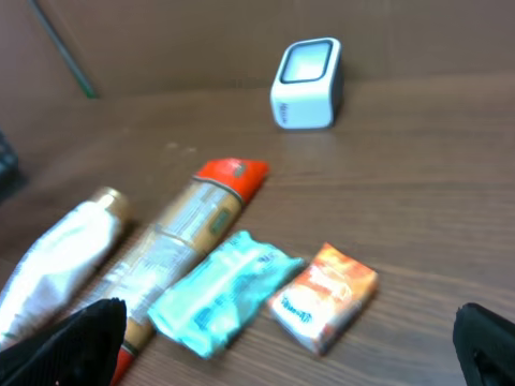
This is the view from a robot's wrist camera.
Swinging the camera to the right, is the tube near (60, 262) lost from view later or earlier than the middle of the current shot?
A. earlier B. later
A.
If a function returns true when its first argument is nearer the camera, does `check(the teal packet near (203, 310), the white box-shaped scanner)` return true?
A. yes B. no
A.
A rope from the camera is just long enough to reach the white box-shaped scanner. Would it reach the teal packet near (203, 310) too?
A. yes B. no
A.
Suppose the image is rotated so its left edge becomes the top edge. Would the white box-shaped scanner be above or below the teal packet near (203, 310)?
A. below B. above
A.
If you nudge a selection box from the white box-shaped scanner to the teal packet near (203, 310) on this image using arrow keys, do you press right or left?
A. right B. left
B.
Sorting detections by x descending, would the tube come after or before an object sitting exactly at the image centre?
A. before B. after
B.
